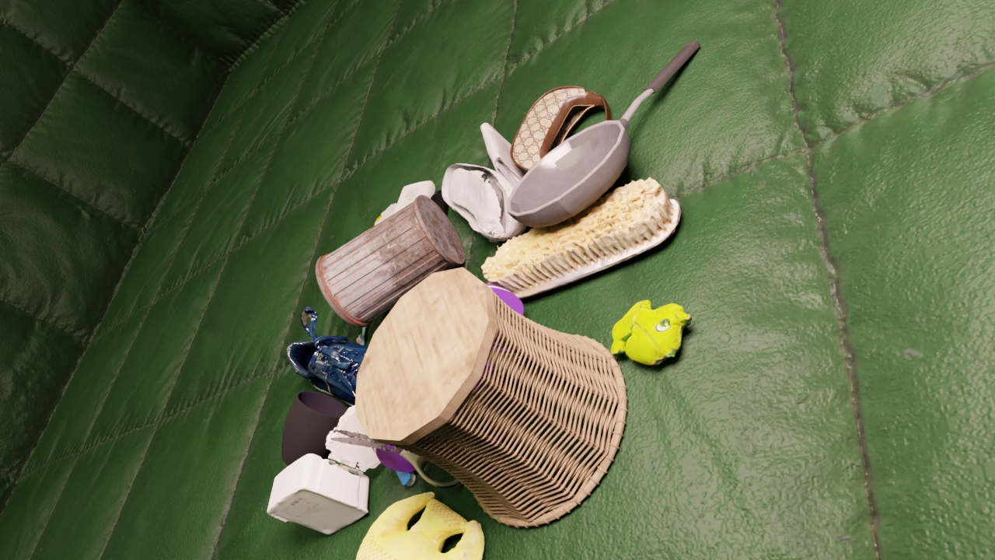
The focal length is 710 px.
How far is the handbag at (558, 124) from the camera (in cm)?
103.2
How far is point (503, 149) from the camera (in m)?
1.080
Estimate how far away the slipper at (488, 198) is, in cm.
106.3
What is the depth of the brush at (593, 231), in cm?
88.4
